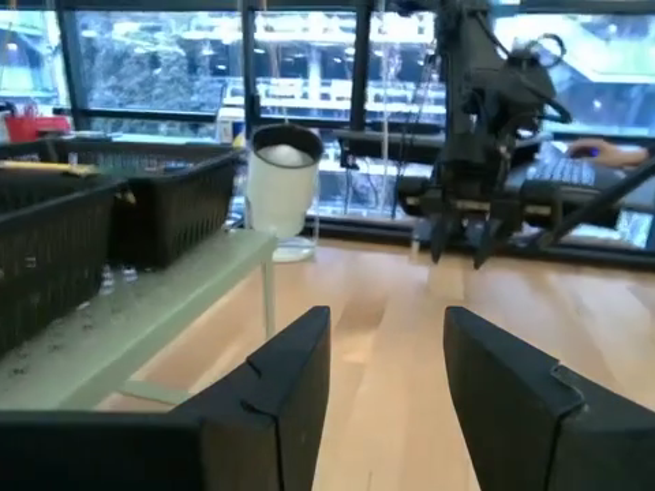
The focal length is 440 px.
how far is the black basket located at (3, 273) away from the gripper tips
I'd put it at 13.0 centimeters.
